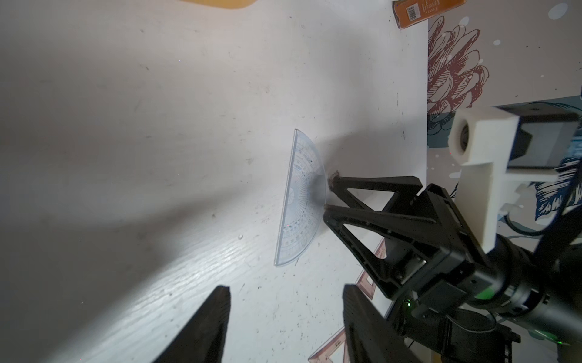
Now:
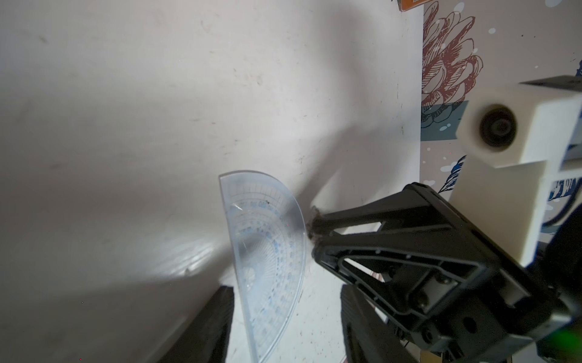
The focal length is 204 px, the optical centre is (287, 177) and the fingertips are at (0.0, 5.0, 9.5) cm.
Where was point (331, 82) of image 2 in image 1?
[327, 91]
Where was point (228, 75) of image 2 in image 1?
[245, 86]
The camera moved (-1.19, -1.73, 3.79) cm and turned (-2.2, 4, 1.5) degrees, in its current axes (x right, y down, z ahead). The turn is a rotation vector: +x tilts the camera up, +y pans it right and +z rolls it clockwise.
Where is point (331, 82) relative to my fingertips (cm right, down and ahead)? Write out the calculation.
In image 1: (327, 91)
Lens distortion: small
Corrected for the turn = (327, 91) rotated by (2.2, -4, -1.5) degrees = (311, 82)
Shift in x = 311 - 331 = -20 px
Pixels from centre = 311 - 287 = 24 px
Depth = (focal length * move right - pixels from centre * move ahead) / shift = (204 * (-1.19) - 24 * 3.79) / (-20) = (-242.76 - 90.96) / (-20) = -333.72 / (-20) = 16.7 cm
Right of the camera ~ 3.6 cm
Down from the camera ~ -7.3 cm
Offset = (right, down, depth) - fingertips = (3.6, -7.3, 16.7) - (0.0, 5.0, 9.5) = (3.6, -12.3, 7.2) cm
Between the fingers? no
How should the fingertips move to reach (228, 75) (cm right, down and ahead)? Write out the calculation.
In image 1: (245, 86)
Lens distortion: small
Corrected for the turn = (245, 86) rotated by (2.2, -4, -1.5) degrees = (226, 76)
Shift in x = 226 - 228 = -2 px, too small to triangulate
Estimated depth ~ 9.0 cm
Right of the camera ~ -2.6 cm
Down from the camera ~ -4.2 cm
Offset = (right, down, depth) - fingertips = (-2.6, -4.2, 9.0) - (0.0, 5.0, 9.5) = (-2.6, -9.2, -0.5) cm
Between the fingers? no
